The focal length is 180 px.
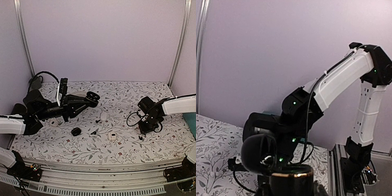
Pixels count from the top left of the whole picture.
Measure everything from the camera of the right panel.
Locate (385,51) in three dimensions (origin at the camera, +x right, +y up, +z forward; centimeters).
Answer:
(37.8, 19.3, 66.2)

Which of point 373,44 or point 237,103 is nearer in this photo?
point 373,44

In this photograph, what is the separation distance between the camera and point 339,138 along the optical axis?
2.599 feet

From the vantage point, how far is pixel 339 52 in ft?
2.29

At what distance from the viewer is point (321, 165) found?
62.3cm

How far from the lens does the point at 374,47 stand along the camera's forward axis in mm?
394

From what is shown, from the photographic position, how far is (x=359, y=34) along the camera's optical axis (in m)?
0.67

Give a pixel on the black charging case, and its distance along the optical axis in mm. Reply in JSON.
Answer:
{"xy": [291, 193], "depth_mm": 74}

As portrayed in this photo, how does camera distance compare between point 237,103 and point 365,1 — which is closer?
point 365,1

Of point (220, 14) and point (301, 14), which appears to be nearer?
point (301, 14)

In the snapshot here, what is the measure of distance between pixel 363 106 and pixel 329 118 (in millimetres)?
299

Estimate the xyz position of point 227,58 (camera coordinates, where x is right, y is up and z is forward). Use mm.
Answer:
(-306, 181, 776)

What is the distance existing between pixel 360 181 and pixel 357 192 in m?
0.06

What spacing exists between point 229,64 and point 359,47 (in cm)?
58.3

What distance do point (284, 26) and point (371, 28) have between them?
1.183 feet

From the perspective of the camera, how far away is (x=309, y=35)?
69.9 cm

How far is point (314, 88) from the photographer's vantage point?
376 mm

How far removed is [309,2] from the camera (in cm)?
66.5
